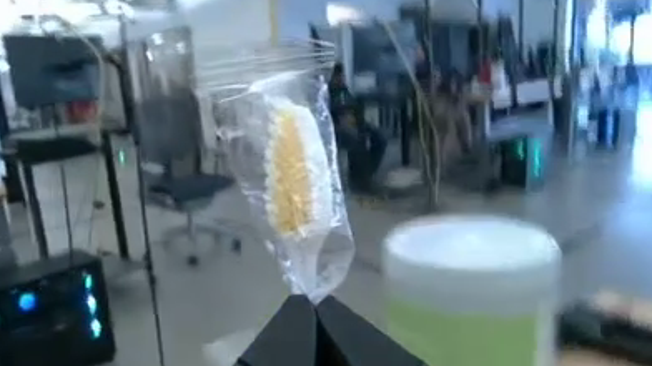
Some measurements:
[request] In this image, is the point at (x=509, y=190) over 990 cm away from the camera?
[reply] no
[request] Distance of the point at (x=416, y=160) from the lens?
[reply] 461.5 cm
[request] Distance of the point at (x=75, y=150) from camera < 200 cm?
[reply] no
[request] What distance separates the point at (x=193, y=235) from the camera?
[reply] 383.5 cm
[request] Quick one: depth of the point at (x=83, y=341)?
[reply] 216.0 cm
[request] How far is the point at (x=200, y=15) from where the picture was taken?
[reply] 443.1 cm
